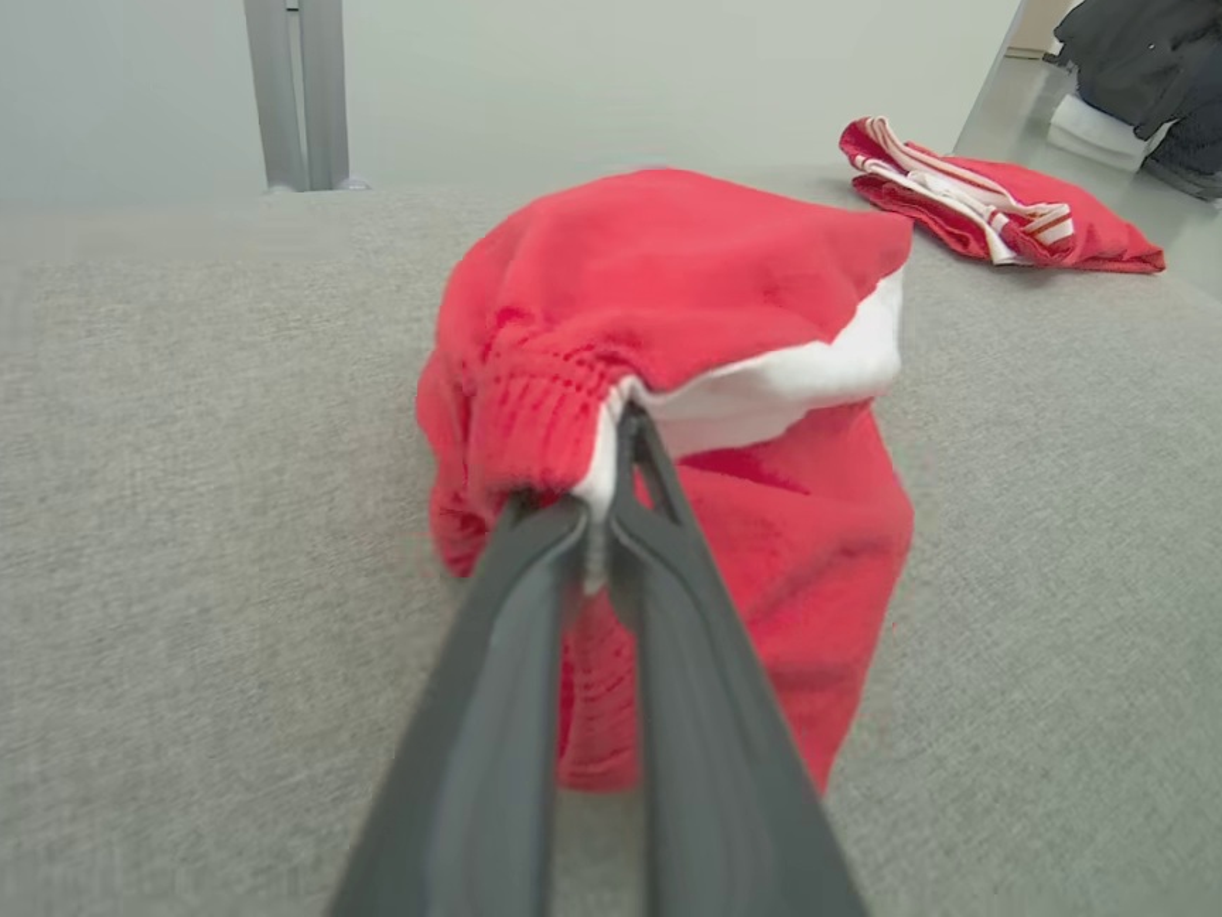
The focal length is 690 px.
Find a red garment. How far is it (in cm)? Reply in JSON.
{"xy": [1011, 218], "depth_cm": 41.8}
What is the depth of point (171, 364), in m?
0.242
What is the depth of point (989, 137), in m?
2.221
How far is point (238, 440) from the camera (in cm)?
21.8
